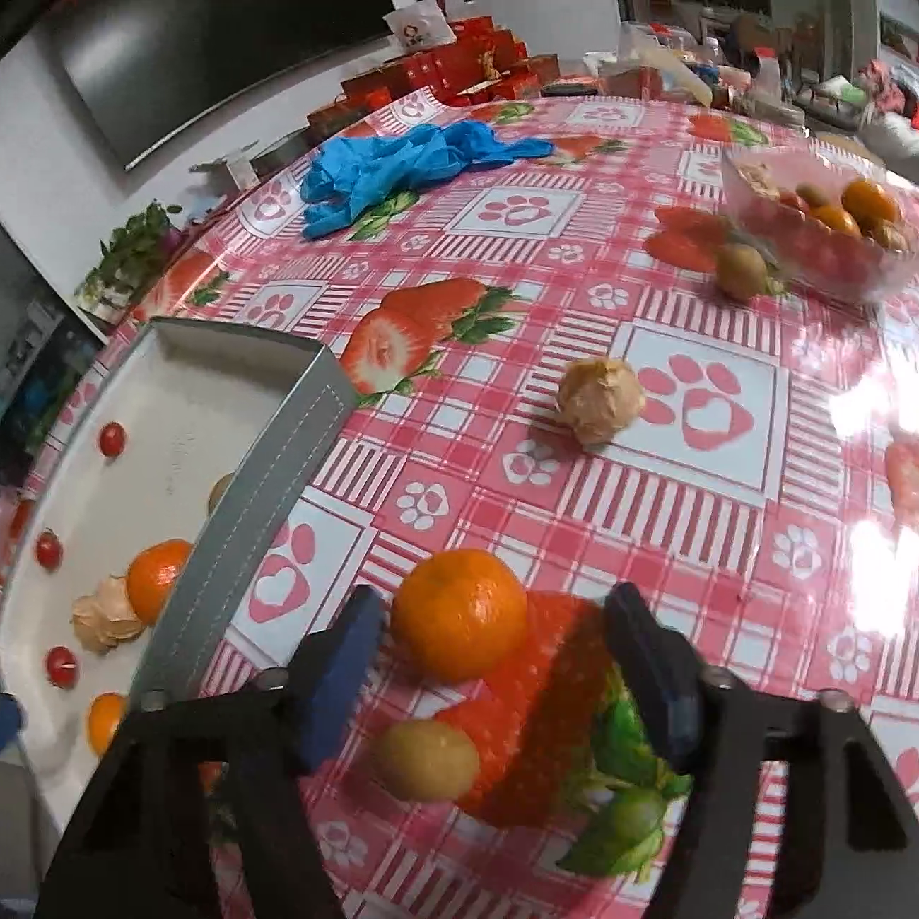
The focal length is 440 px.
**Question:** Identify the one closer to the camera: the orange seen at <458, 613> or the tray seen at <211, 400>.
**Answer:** orange

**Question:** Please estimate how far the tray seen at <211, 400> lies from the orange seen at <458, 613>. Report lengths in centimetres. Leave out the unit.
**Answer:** 20.0

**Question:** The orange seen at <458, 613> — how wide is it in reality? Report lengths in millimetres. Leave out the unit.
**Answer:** 34

